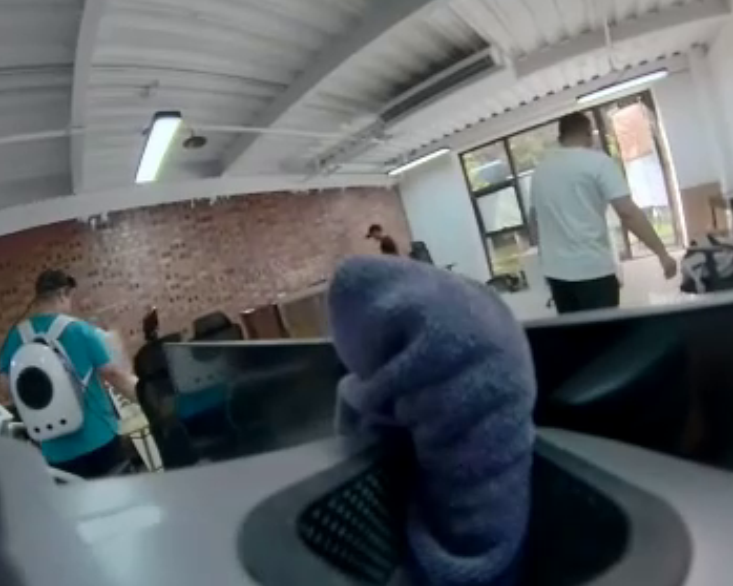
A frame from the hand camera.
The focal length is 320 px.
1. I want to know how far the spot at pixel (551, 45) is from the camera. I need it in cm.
Roughly 231 centimetres.
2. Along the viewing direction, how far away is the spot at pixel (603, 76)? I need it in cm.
Roughly 295 centimetres.
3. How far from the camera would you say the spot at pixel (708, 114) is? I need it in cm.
Roughly 199 centimetres.
